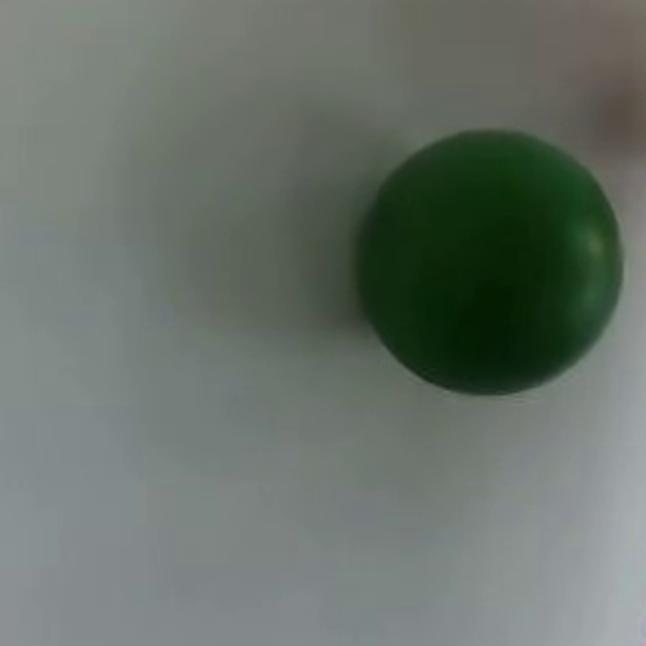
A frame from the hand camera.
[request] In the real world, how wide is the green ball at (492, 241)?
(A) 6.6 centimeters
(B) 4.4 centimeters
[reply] B
